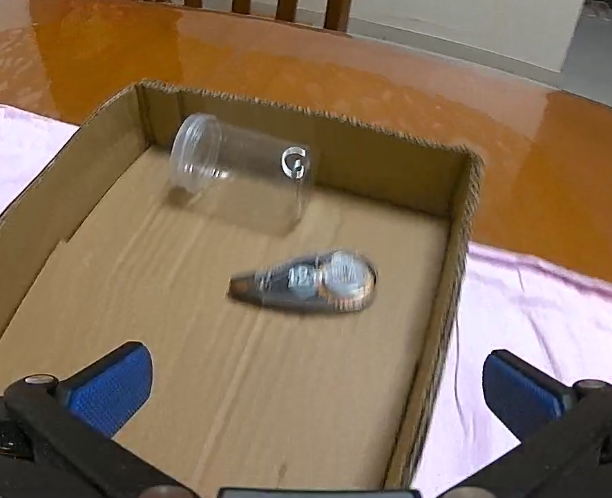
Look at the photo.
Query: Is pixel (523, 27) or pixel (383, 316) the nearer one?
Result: pixel (383, 316)
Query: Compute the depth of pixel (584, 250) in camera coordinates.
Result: 0.355 meters
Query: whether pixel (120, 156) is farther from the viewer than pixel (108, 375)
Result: yes
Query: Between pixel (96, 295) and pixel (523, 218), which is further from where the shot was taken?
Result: pixel (523, 218)
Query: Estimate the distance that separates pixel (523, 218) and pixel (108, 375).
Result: 0.344 meters
